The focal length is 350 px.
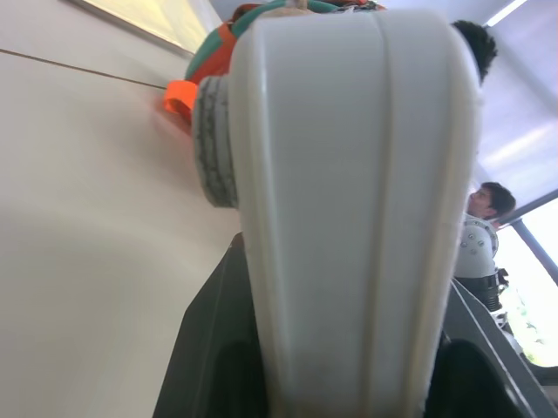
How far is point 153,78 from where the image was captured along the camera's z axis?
1.150 feet

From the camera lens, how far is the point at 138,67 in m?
0.341

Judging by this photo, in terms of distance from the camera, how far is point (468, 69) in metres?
0.055

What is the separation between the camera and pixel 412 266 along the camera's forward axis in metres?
0.062

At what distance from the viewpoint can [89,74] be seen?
282mm

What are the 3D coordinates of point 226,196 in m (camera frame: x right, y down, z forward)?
(-0.010, -0.003, 0.066)

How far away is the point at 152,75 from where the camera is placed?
13.90 inches

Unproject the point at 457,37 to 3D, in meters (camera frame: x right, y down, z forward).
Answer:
(0.030, -0.029, 0.057)

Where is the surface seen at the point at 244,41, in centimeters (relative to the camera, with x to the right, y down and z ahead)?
(-0.6, -2.9, 5.8)

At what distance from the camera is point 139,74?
33.7 centimetres

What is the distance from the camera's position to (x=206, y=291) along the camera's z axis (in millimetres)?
69

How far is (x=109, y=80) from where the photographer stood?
29.8cm
